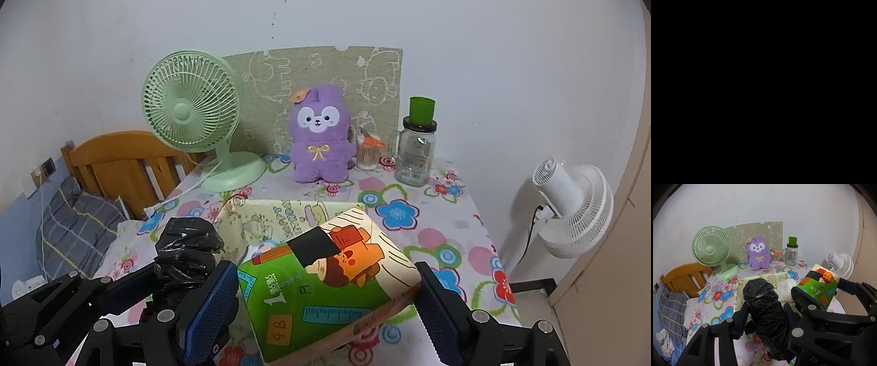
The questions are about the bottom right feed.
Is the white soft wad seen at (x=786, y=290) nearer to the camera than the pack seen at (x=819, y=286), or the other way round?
the pack
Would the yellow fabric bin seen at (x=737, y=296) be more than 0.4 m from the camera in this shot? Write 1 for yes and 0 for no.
0
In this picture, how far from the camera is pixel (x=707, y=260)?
0.348 m
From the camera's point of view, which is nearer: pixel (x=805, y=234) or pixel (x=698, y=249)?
pixel (x=698, y=249)
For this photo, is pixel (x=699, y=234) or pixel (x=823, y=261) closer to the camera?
pixel (x=699, y=234)
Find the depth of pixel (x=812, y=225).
0.494 m
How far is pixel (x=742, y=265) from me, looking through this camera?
0.600 m
